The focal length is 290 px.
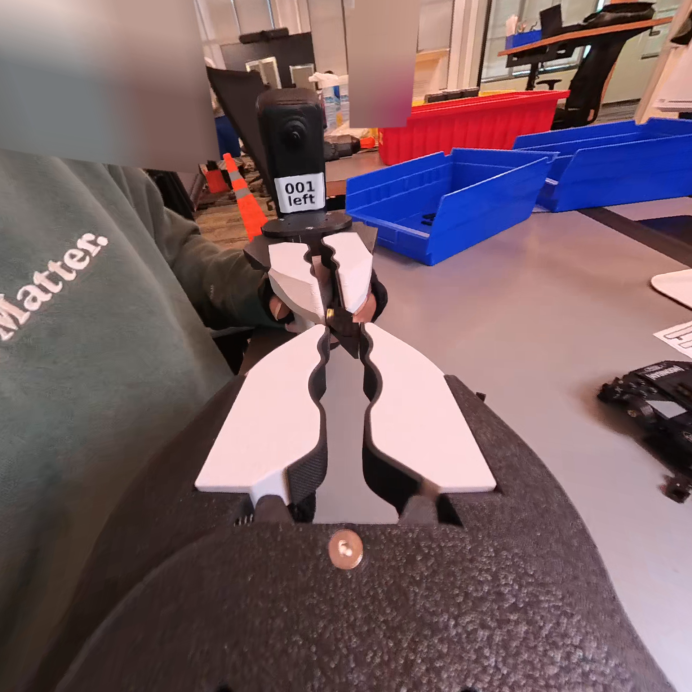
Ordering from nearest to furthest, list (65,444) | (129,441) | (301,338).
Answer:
(301,338) < (65,444) < (129,441)

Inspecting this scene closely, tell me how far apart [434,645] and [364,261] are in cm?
16.4

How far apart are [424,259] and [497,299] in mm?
130

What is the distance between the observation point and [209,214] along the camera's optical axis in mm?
3683

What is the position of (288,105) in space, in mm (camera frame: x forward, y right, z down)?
(190, -38, -158)

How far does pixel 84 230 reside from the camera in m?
0.192

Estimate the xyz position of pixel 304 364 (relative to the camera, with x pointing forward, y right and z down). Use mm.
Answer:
(100, -14, 6)

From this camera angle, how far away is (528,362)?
27.9 centimetres

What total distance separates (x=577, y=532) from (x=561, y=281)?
41.5cm

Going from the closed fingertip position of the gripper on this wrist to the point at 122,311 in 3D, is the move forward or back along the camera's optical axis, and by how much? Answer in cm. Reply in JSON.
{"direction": "forward", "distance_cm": 5.2}

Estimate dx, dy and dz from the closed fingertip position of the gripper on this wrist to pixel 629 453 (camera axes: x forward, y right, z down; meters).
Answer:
(0.061, 0.201, 0.084)

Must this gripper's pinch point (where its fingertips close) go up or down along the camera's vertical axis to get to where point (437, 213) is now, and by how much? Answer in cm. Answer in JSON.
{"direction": "up", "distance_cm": 16.5}

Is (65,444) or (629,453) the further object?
(629,453)

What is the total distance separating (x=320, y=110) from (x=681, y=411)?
0.317m

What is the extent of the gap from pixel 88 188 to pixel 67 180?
0.029m

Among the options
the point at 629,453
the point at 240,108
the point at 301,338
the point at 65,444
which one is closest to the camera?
the point at 301,338

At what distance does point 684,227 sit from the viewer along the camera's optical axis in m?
0.447

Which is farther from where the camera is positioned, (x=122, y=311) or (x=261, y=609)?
(x=122, y=311)

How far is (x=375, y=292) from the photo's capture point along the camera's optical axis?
0.247 meters

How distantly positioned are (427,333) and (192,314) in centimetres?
24.7

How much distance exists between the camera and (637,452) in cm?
20.6

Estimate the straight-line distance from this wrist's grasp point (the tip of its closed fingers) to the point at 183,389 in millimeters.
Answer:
147

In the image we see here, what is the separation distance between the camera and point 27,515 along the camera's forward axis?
0.129 metres

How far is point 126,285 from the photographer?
0.670 feet

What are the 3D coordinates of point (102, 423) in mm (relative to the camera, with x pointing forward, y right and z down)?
(167, -140, 44)

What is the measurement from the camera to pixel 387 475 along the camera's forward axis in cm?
7.0
